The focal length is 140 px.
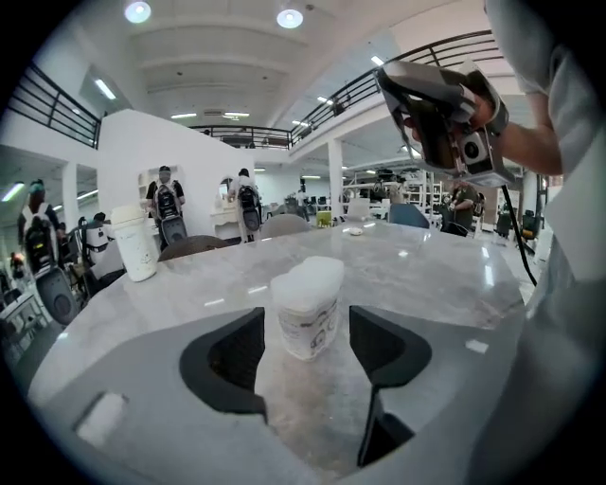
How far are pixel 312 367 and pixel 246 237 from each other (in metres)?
3.036

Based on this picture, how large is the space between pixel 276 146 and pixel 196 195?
3815 millimetres

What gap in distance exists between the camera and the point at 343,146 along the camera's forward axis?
155.67 inches

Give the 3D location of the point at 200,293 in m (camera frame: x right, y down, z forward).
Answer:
(-0.198, 0.105, 0.224)

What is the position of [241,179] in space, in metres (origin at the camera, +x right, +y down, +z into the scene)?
(-1.220, -1.119, 2.504)

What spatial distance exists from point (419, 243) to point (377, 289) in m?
0.310

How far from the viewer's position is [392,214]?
110.6 cm

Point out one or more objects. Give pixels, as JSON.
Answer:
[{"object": "cotton swab container", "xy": [309, 308]}]

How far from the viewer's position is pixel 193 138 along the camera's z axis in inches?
88.57

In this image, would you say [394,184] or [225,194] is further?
[225,194]

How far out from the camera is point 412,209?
3.638 feet

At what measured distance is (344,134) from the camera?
281.0 cm

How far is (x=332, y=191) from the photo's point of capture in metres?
3.471

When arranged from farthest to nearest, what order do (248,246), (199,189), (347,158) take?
(347,158)
(199,189)
(248,246)

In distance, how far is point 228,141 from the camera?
4.074m

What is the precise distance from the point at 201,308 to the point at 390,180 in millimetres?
3021

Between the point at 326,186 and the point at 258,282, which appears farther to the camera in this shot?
the point at 326,186

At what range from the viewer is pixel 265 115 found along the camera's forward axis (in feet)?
18.872
